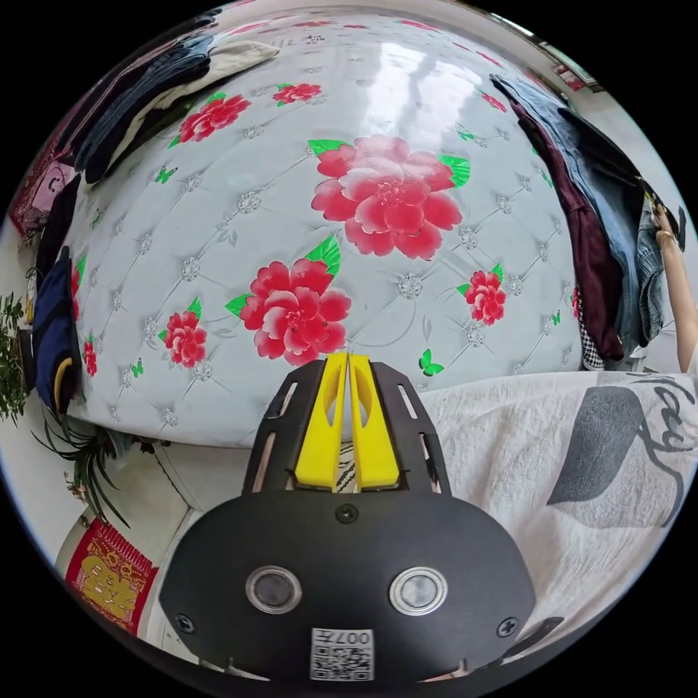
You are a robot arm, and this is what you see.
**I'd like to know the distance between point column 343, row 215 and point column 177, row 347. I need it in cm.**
Approximately 29.9cm

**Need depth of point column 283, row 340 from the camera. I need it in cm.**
Approximately 25.2cm

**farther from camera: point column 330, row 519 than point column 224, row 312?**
No

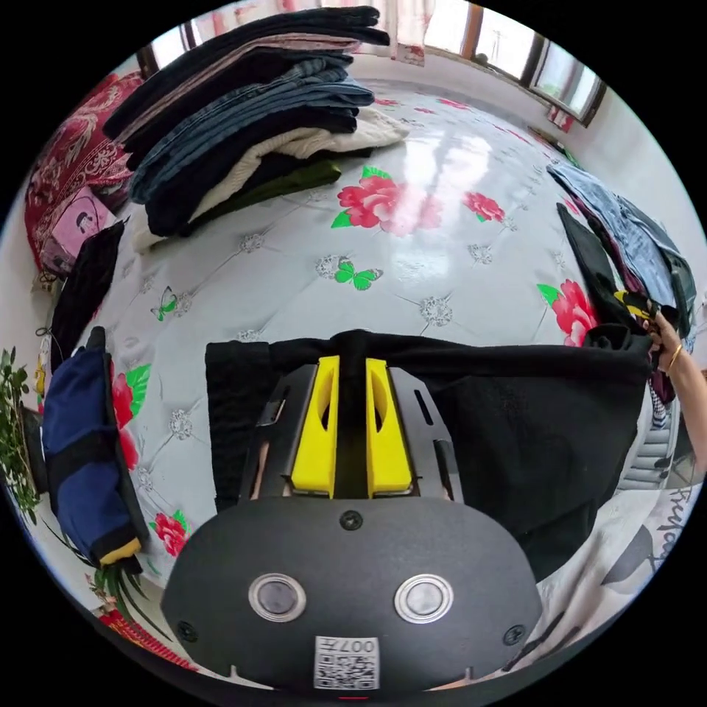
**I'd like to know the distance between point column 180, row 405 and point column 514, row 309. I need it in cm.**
Approximately 41.3cm

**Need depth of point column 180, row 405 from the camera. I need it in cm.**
Approximately 17.9cm

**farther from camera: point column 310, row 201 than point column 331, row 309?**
Yes

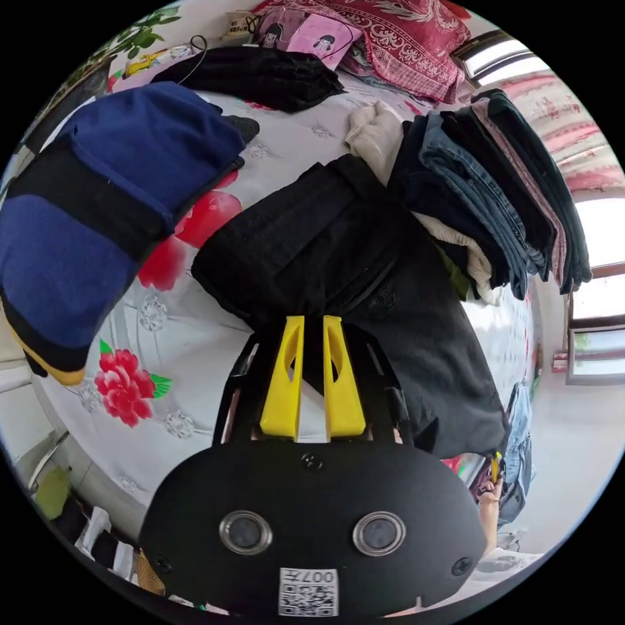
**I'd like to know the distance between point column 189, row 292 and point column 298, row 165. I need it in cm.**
Approximately 22.2cm

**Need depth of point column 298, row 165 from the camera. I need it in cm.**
Approximately 22.2cm

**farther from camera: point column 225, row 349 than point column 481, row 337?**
No

